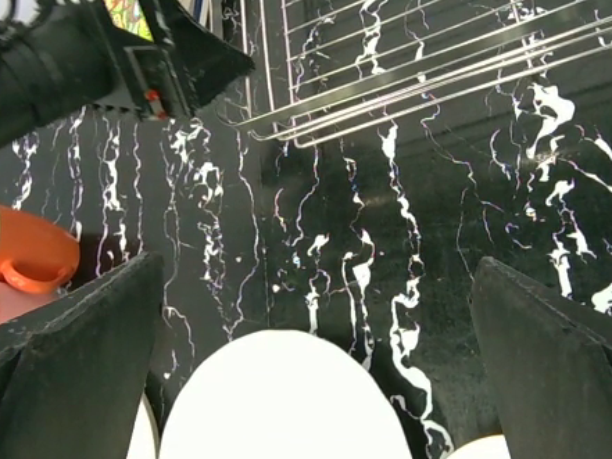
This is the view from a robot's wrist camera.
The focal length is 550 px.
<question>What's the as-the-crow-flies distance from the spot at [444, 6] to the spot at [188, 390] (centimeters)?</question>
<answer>38.0 cm</answer>
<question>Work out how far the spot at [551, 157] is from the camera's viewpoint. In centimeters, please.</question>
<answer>37.9 cm</answer>
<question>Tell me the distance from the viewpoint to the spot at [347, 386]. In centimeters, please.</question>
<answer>38.9 cm</answer>
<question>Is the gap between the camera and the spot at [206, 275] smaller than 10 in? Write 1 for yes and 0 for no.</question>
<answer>0</answer>
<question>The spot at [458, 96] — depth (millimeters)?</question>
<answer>422 mm</answer>
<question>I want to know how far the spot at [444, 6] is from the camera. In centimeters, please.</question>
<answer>44.5 cm</answer>
